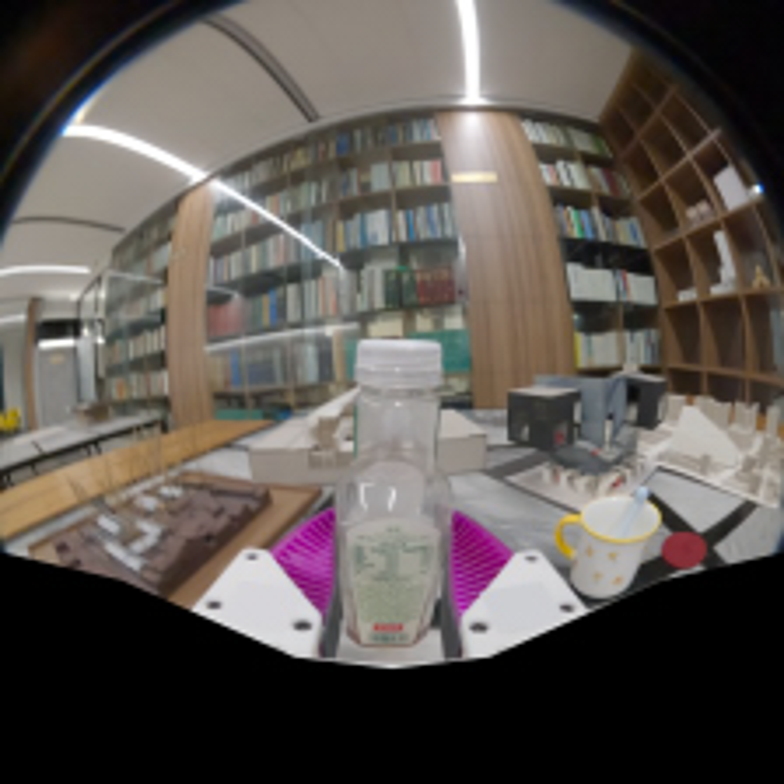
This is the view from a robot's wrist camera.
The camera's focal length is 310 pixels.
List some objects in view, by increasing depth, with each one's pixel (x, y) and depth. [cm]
white yellow mug: [607, 561]; 20.5 cm
black box: [645, 397]; 41.7 cm
black box: [540, 418]; 47.3 cm
white architectural model: [561, 484]; 49.3 cm
book: [449, 292]; 202.2 cm
book: [407, 281]; 204.5 cm
wooden bookshelf: [358, 239]; 207.6 cm
book: [393, 295]; 208.0 cm

